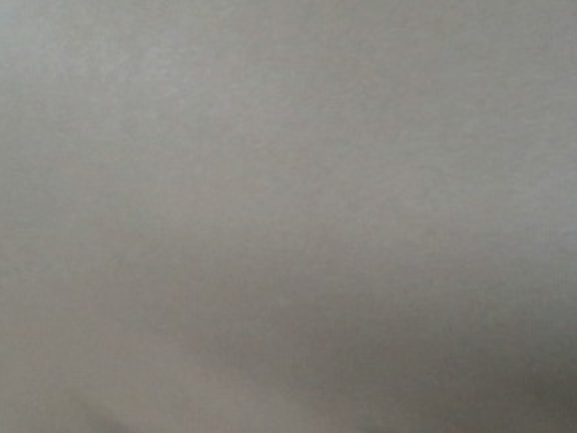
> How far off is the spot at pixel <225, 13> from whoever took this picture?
229 mm
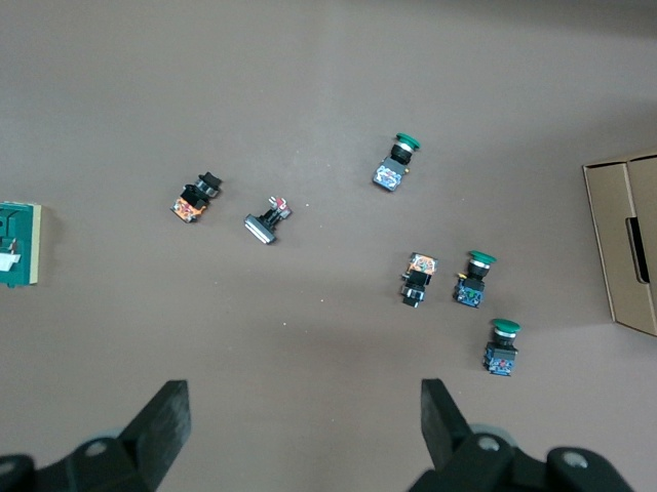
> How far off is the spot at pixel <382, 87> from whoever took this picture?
580 mm
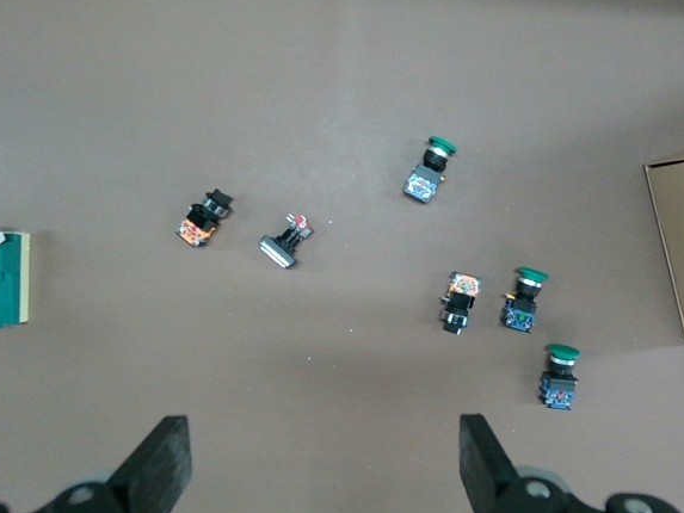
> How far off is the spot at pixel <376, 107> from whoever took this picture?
597 mm
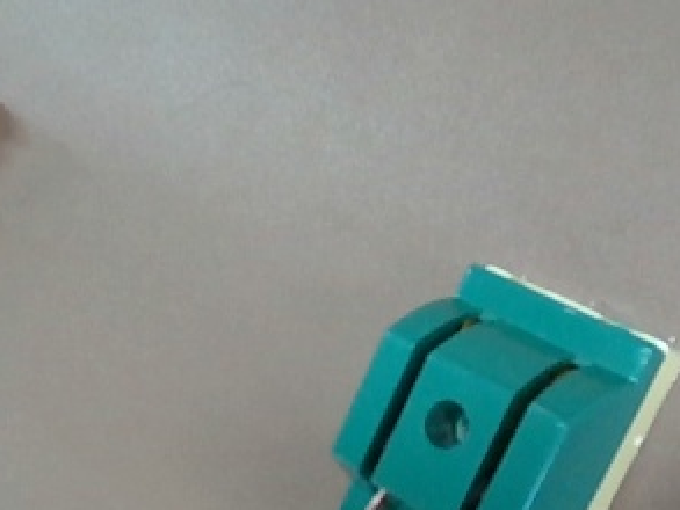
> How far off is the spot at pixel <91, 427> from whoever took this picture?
274 mm
